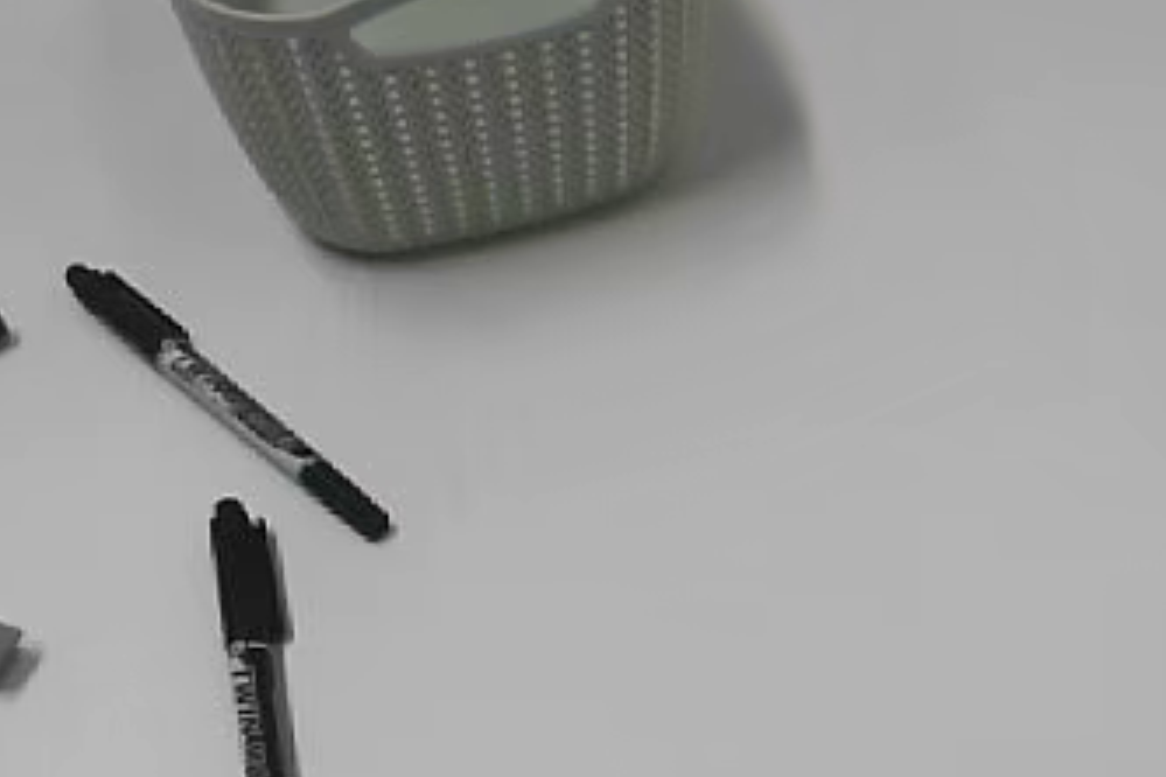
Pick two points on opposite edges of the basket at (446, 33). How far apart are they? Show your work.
Real size ≈ 13.6 cm
Edges: (194, 47), (698, 47)
Apparent size = 698 − 194 = 504 px
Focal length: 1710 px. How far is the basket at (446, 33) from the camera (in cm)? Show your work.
Depth = focal length × real size ÷ apparent size = 1710 × 13.6 ÷ 504 = 46.1 cm
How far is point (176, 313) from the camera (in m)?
0.502
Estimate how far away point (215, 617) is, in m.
0.435
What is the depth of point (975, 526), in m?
0.447
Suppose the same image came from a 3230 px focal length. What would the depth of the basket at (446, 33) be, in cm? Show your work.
Depth = focal length × real size ÷ apparent size = 3230 × 13.6 ÷ 504 = 87.2 cm
